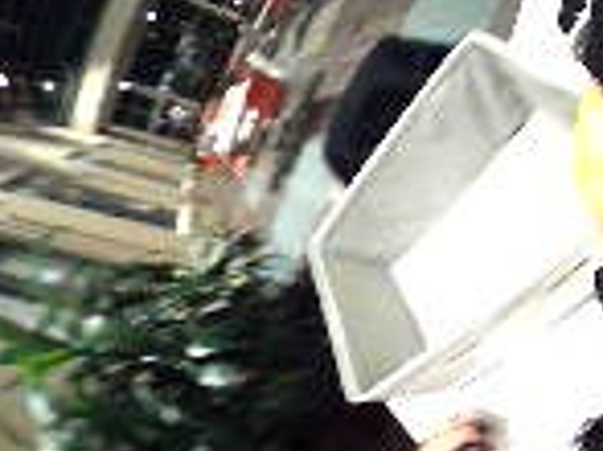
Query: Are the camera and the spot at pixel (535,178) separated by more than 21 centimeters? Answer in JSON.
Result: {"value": true}
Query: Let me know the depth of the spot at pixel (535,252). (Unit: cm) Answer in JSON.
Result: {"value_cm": 29.9}
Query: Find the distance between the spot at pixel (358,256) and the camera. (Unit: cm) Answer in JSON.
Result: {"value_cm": 46.9}
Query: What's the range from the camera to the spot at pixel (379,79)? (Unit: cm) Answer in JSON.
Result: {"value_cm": 65.2}
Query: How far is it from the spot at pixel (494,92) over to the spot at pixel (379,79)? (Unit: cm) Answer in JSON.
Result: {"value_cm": 37.4}
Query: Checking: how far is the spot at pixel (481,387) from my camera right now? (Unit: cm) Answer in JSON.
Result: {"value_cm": 30.0}
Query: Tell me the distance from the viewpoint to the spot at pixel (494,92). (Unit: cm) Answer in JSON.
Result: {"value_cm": 31.8}
